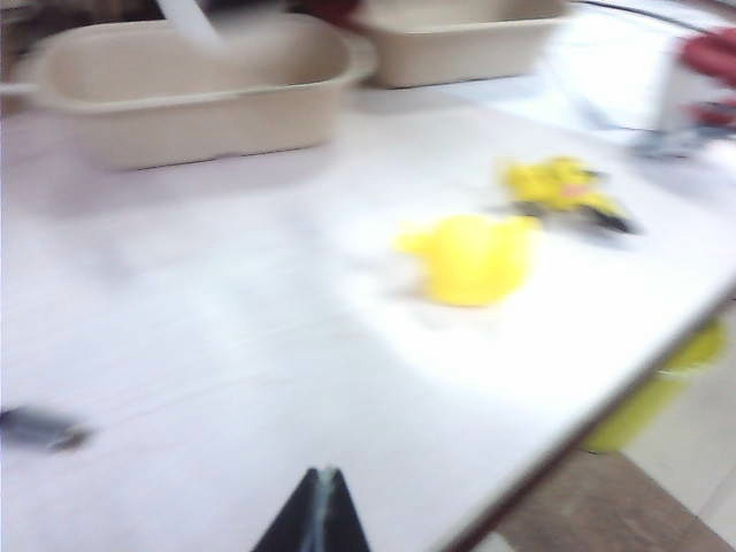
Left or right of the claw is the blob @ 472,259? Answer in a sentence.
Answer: For alignment with the blob @ 472,259, the direction of travel is right.
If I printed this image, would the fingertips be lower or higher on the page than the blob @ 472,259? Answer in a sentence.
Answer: In the image, the fingertips appear lower than the blob @ 472,259.
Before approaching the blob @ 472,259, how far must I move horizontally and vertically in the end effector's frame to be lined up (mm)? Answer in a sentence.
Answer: To center the blob @ 472,259 on the tool axis, the gripper moves 49 millimetres to the right and 23 millimetres down.
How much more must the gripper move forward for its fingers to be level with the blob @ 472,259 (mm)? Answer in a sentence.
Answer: For the fingertips to be even with the blob @ 472,259, the arm must advance 137 millimetres.
